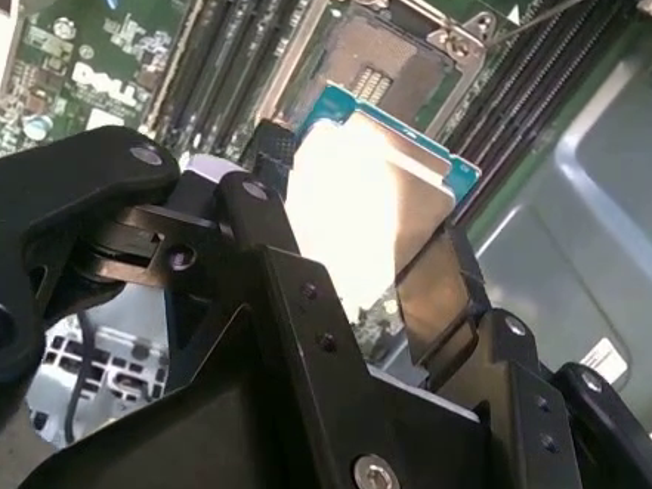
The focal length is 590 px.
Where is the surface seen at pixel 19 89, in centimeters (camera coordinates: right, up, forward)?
(-12.8, 6.5, 24.7)

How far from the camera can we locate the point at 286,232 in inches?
4.09

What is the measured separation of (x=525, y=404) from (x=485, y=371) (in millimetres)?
15

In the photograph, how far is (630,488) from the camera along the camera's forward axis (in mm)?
97

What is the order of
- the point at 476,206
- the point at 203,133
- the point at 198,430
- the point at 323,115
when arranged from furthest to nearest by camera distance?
the point at 476,206 → the point at 203,133 → the point at 323,115 → the point at 198,430

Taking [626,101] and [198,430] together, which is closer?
[198,430]

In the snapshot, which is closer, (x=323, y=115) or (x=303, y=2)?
(x=323, y=115)

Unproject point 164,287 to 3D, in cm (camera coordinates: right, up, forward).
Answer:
(-2.9, -0.8, 10.6)

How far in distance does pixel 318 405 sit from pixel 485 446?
0.113ft

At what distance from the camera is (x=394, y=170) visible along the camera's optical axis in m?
0.14

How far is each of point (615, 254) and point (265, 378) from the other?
0.588 ft

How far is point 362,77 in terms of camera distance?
0.806 ft

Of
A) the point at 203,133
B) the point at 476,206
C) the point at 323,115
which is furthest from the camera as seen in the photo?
the point at 476,206

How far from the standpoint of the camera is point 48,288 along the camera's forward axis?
0.09 metres

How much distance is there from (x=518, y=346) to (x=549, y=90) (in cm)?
17.8

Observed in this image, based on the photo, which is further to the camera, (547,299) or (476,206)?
(476,206)

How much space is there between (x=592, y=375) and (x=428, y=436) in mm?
52

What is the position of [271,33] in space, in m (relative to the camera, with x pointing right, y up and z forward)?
(-0.022, 0.085, 0.236)

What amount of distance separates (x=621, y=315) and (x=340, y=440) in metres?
0.17

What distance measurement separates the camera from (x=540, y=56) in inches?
9.75

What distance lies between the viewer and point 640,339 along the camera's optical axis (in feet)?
0.62

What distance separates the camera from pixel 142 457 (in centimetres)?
6.1

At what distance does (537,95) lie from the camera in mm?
257
